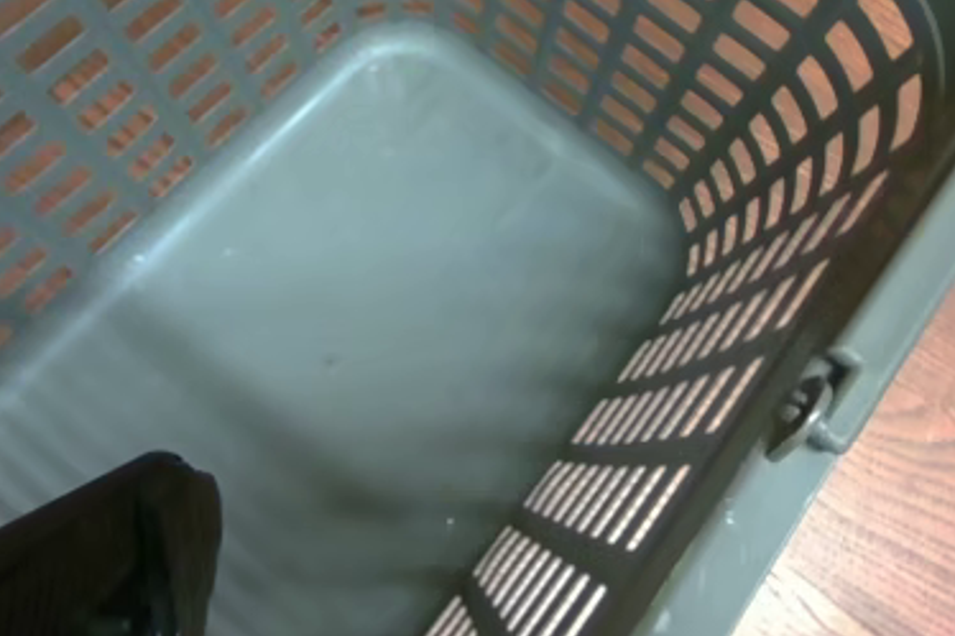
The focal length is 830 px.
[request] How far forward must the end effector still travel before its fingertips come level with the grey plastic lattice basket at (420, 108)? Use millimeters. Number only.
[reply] 371
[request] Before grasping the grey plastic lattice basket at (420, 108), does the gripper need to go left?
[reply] Yes
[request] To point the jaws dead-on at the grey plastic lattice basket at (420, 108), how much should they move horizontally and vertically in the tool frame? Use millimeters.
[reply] 101 left, 82 down
